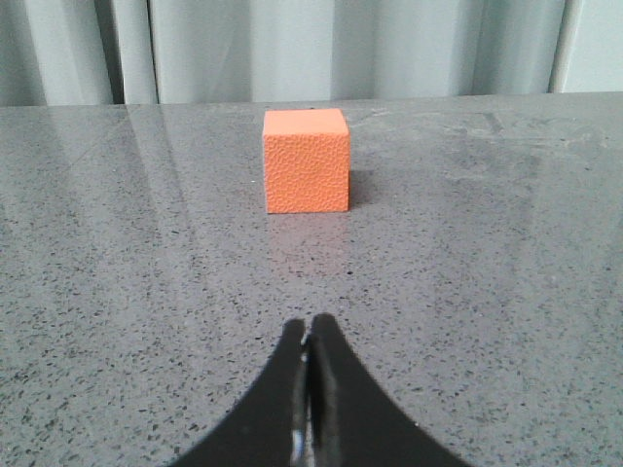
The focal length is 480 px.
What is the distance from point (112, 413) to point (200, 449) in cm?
15.2

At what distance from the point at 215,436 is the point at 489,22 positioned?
67.4 centimetres

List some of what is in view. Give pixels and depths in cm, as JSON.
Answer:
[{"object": "orange cube", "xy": [307, 161], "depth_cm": 33.0}]

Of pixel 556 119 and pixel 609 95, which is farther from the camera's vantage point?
pixel 609 95

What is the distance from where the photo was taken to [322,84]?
63.9cm

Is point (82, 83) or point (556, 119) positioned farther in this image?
point (82, 83)

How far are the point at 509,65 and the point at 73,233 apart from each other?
574 millimetres

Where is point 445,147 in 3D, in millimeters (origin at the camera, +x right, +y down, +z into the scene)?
(134, -74, 471)

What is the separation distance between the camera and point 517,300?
255 mm

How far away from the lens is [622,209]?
13.60 inches

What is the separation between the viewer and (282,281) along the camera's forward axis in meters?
0.273

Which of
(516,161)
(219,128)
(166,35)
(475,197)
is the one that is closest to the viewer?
(475,197)

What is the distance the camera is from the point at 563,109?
0.576 meters

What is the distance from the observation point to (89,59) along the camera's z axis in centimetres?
61.6

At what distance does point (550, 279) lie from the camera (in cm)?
27.0

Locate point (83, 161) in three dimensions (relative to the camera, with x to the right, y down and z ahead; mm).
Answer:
(-209, -56, 449)

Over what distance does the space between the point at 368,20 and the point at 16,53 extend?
1.544 feet

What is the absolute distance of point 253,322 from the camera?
0.241 metres
